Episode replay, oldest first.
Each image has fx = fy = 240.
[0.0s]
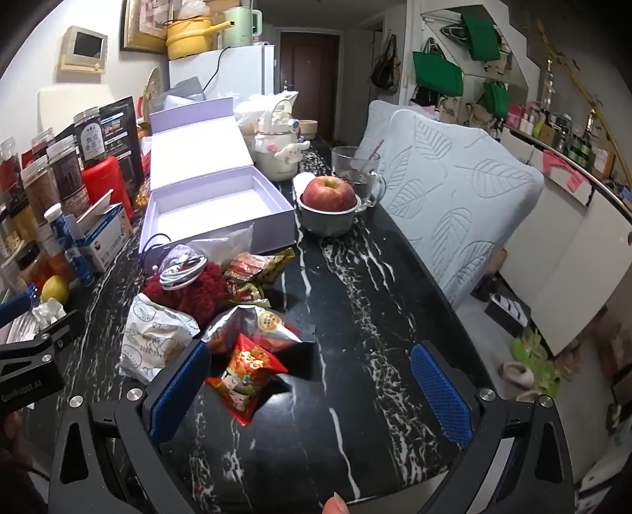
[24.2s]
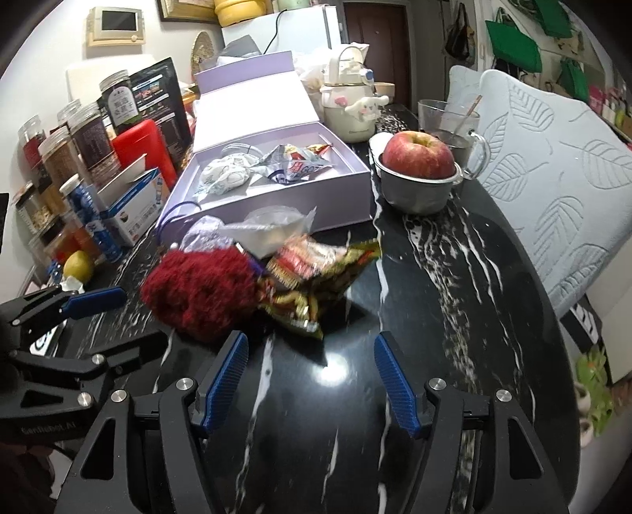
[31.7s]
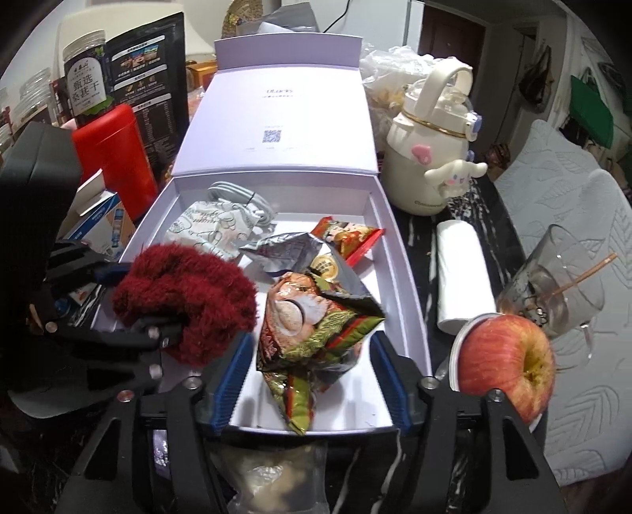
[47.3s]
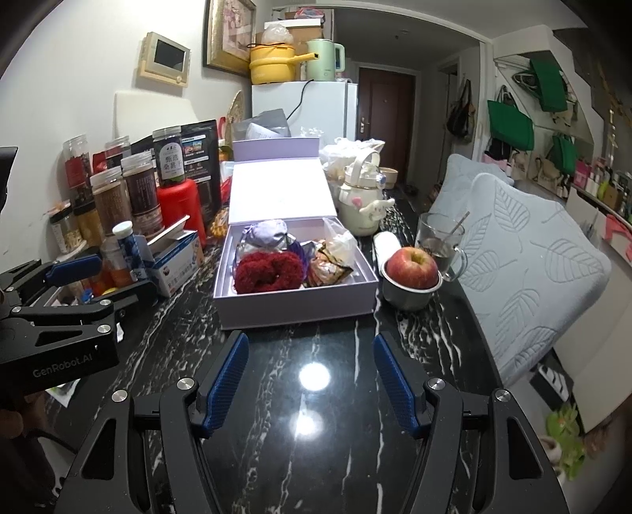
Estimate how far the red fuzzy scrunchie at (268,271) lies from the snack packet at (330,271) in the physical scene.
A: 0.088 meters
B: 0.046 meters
A
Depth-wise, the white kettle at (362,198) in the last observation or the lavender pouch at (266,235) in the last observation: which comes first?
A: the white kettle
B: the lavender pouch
B
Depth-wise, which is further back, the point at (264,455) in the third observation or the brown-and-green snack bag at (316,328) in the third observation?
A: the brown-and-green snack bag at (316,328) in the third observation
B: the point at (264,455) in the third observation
B
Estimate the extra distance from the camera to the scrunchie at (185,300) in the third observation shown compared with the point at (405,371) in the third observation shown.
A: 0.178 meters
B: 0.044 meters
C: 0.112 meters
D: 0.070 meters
B
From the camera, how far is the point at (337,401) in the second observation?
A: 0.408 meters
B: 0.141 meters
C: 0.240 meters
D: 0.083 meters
B
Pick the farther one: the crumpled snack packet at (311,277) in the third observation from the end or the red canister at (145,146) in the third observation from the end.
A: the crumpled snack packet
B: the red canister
B
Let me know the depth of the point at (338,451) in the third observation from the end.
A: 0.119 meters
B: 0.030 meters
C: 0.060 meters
A
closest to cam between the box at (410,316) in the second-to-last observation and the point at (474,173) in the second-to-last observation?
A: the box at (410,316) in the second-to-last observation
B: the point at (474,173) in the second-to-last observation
A
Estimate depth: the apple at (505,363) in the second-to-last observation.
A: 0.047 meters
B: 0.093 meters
B
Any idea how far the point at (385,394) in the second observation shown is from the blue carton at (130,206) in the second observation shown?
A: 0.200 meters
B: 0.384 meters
B
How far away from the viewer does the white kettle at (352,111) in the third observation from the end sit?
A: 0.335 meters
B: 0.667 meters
A
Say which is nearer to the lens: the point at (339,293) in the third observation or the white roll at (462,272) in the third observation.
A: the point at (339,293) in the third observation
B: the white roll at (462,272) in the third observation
A
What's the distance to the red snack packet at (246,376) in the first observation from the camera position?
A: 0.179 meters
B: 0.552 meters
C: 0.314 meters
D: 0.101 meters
A
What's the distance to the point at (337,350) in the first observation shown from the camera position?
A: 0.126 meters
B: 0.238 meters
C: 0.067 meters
B
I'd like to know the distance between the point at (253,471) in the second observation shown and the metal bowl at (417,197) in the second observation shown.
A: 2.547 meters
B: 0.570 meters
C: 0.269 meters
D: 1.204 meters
C
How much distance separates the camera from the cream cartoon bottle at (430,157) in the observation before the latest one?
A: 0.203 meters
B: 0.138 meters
A
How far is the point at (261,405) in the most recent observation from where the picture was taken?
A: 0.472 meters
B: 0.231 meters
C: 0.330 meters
B
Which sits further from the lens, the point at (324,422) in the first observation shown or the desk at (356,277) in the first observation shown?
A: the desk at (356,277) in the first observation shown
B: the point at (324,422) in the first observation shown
A
